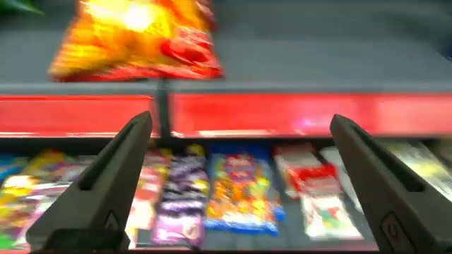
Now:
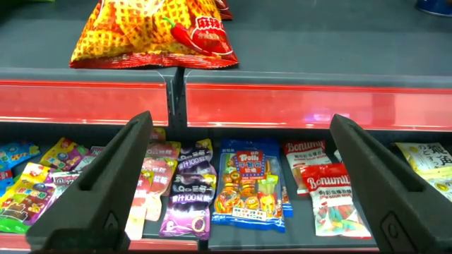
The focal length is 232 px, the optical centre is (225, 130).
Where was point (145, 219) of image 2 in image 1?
[137, 228]
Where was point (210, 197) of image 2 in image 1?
[202, 203]
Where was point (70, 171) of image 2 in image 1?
[59, 181]
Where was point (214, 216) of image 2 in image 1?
[206, 221]
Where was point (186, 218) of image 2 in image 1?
[178, 225]
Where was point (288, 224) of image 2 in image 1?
[280, 227]
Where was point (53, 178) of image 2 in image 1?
[38, 190]
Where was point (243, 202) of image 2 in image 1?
[234, 206]
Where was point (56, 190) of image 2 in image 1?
[44, 202]
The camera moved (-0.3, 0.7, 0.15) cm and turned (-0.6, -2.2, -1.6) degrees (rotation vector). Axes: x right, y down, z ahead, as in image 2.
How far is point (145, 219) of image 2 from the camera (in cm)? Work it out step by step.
Same point in image 1: (137, 228)
Lens distortion: small
Without the rotation = (137, 228) rotated by (0.6, 2.2, 1.6) degrees = (145, 221)
Parallax in y = 221 - 219 = 2 px, too small to triangulate
Estimated depth ≈ 52.7 cm
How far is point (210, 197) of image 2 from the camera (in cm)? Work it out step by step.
Same point in image 1: (202, 203)
Lens distortion: small
Without the rotation = (202, 203) rotated by (0.6, 2.2, 1.6) degrees = (209, 200)
Parallax in y = 200 - 197 = 3 px, too small to triangulate
Estimated depth ≈ 55.3 cm
